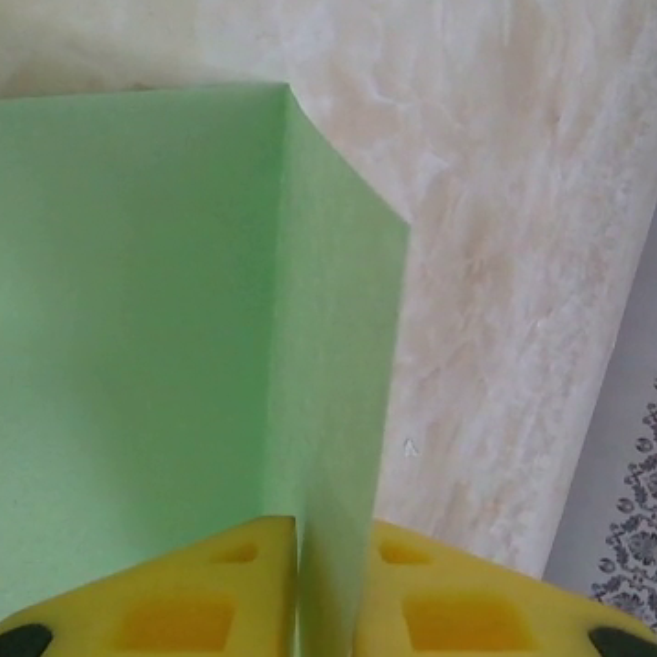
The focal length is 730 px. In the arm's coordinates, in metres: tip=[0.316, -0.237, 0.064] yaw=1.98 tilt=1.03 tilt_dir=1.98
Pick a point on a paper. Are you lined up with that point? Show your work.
Paper: at (35, 375)
Spot straight below the gripper: (65, 431)
Offset right in the picture ≈ -0.003 m
Offset up in the picture ≈ 0.012 m
Picture right, in the arm's axes = (cos(yaw), sin(yaw)) = (cos(1.98), sin(1.98)) = (-0.398, 0.917)
Picture up, in the arm's axes = (-sin(yaw), cos(yaw)) = (-0.917, -0.398)
Move = offset right · picture right + offset up · picture up = -0.003 · (-0.398, 0.917) + 0.012 · (-0.917, -0.398) = (-0.010, -0.008) m
Target = tip + move = (0.316, -0.237) + (-0.010, -0.008) = (0.306, -0.245) m
Distance to move = √((-0.010)² + (-0.008)²) = 0.013 m
Lined up (within 0.02 m)? 0.013 < 0.02, so yes
